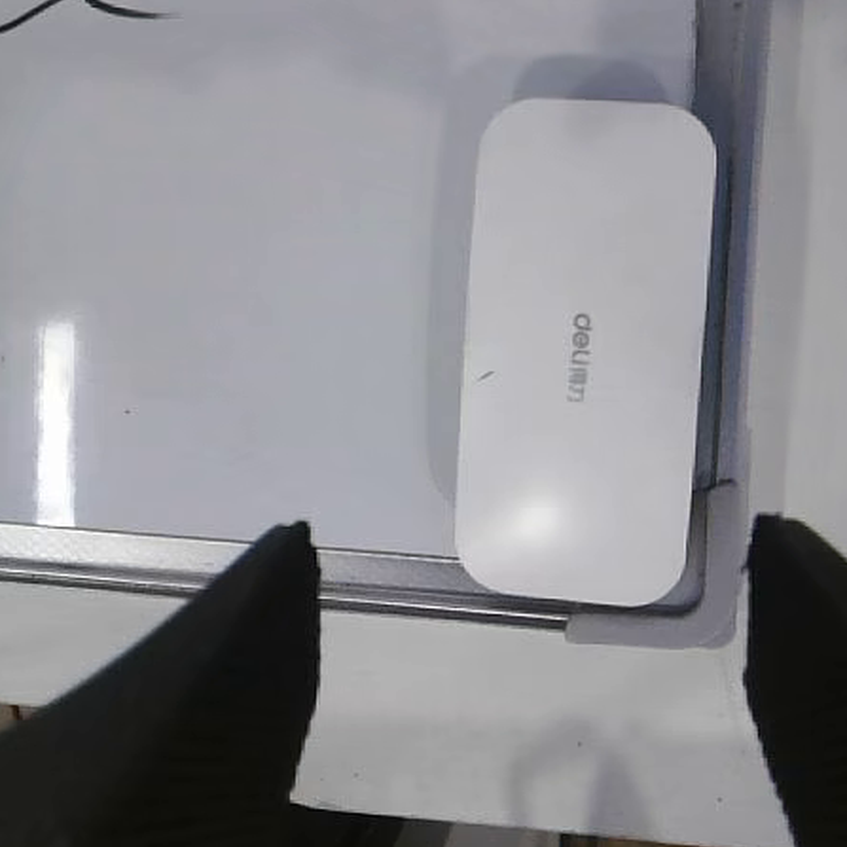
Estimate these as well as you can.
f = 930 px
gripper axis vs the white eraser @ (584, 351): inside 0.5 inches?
no
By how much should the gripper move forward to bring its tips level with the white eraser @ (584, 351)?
12.1 centimetres
